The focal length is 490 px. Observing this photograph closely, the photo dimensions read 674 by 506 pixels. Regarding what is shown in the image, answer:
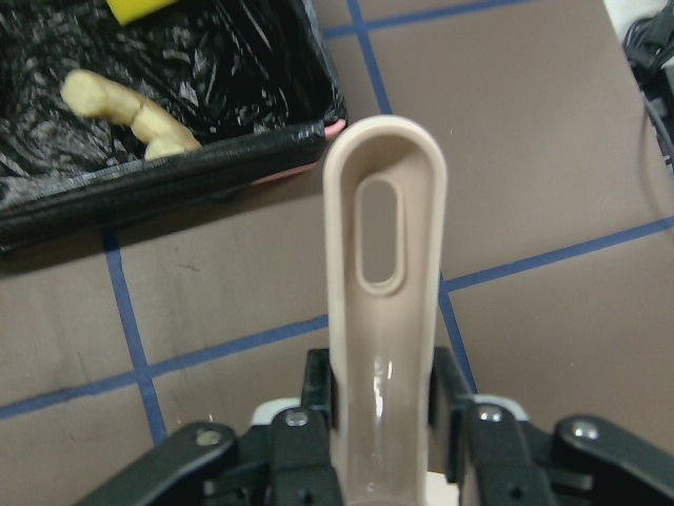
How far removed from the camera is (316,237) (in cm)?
39.4

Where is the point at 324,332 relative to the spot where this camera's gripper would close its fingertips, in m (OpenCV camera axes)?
(-0.027, 0.025, 0.226)

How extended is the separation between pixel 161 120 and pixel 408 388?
11.56 inches

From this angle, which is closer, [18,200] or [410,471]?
[410,471]

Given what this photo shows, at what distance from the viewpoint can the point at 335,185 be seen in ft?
0.402

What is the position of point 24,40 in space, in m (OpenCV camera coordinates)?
(-0.245, -0.161, 0.374)

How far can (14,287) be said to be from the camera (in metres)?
0.361

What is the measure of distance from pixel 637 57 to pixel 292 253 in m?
0.420

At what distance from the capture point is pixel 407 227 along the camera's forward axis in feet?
0.462

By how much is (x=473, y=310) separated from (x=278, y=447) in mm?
327

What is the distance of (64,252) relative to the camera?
0.369 m

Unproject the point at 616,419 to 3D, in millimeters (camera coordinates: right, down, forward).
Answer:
(224, 138, 405)

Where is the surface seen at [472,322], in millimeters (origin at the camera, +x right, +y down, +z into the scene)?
(103, 57, 401)

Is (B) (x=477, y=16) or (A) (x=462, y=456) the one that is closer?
(A) (x=462, y=456)

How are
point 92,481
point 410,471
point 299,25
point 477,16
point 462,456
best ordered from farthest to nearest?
point 477,16
point 92,481
point 299,25
point 410,471
point 462,456

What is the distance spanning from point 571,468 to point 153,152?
332 mm

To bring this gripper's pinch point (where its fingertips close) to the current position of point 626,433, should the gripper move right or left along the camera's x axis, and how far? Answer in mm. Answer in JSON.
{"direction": "right", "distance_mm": 47}

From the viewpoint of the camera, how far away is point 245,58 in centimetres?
38.5

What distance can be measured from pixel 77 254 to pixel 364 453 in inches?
11.77

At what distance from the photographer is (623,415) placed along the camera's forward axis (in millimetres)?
406

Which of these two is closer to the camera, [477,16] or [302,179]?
[302,179]

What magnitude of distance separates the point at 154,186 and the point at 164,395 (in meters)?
0.163

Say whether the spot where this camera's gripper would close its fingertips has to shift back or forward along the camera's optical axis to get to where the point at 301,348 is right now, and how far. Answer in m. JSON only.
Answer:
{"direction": "forward", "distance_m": 0.222}

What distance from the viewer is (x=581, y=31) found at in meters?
0.452

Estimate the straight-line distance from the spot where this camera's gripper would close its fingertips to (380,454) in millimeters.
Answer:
30

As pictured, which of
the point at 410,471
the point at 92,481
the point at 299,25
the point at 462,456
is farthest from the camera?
the point at 92,481

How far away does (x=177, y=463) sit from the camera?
0.306 ft
